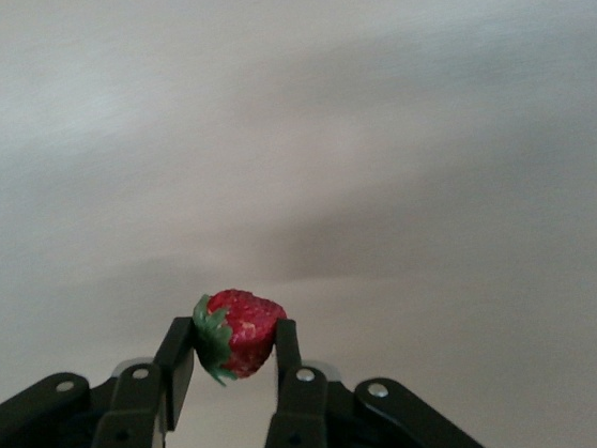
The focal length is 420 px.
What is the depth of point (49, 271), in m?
0.231
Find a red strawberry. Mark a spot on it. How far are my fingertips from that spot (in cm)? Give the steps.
Where the fingertips would meet: at (233, 358), depth ≈ 16.4 cm
Red strawberry: at (235, 322), depth ≈ 14.0 cm
Ahead = object depth - fingertip depth = 14.0 - 16.4 = -2.4 cm
Right of the fingertips ≈ 0.3 cm
Down from the fingertips ≈ -2.1 cm
Total distance = √(ahead² + right² + down²) = √((-2.4)² + 0.3² + (-2.1)²) = 3.2 cm
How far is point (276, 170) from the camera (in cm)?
21.5
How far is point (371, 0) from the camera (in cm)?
19.4
